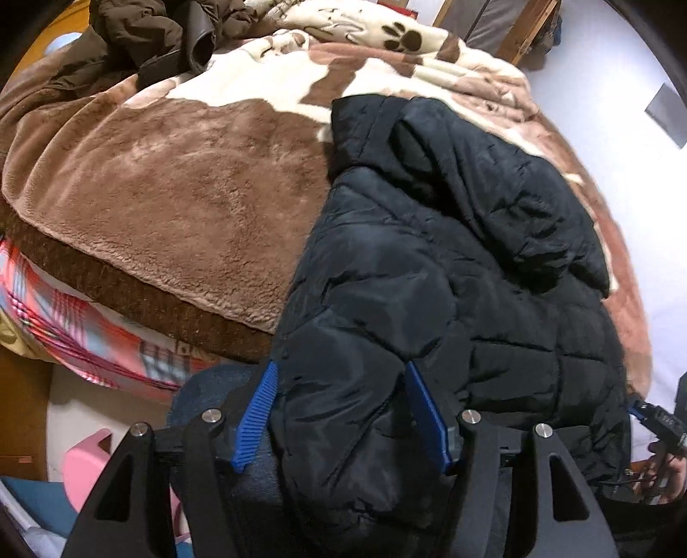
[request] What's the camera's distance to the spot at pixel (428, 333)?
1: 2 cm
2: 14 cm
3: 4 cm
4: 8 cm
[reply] 2: 14 cm
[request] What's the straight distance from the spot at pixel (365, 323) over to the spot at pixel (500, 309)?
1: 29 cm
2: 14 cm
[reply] 2: 14 cm
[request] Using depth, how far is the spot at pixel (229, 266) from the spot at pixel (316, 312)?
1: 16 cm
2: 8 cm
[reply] 2: 8 cm
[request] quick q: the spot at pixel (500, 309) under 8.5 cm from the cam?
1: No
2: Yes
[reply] 1: No
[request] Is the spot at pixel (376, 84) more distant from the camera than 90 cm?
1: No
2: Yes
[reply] 1: No
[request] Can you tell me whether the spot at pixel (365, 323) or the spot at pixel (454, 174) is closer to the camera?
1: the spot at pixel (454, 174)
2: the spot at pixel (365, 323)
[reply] 2: the spot at pixel (365, 323)
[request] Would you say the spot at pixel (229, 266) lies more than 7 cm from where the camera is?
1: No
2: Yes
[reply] 2: Yes
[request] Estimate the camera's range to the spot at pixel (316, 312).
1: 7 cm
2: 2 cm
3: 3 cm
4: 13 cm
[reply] 4: 13 cm
